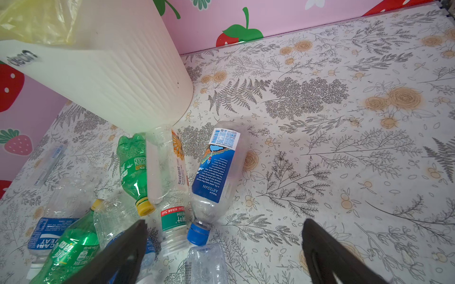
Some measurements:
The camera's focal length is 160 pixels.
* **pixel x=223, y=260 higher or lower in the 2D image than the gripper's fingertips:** lower
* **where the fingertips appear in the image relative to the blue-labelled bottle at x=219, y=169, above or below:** below
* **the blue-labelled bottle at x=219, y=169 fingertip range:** 14.2 cm
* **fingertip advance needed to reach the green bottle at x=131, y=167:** 18.2 cm
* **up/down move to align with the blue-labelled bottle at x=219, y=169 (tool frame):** 5.7 cm down
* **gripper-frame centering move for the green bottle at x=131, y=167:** 17.0 cm to the left, then 9.1 cm down
